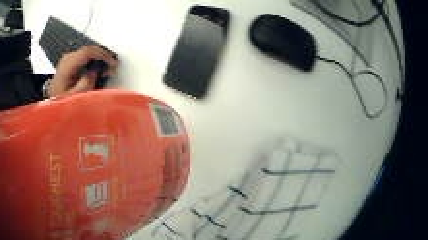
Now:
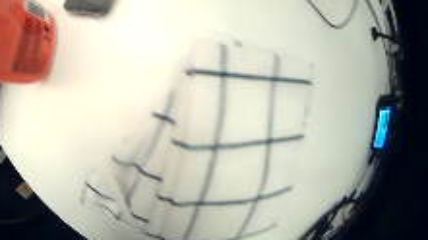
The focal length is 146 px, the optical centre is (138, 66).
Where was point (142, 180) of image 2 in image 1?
[209, 226]
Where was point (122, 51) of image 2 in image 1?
[215, 135]
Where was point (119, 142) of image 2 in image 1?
[199, 200]
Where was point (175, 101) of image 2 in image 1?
[248, 180]
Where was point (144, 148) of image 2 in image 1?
[217, 207]
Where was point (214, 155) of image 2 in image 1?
[261, 217]
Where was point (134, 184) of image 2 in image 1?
[202, 228]
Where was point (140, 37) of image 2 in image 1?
[231, 127]
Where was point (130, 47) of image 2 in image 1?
[222, 134]
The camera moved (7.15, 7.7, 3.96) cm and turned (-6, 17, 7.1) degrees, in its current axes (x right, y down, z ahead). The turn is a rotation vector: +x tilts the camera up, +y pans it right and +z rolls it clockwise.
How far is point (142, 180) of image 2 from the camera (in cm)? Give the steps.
Same point in image 1: (209, 226)
Lens distortion: too large to triangulate
Depth by eye ~ 12.3 cm
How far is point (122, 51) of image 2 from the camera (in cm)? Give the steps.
Same point in image 1: (215, 135)
Lens distortion: too large to triangulate
Depth by eye ~ 15.4 cm
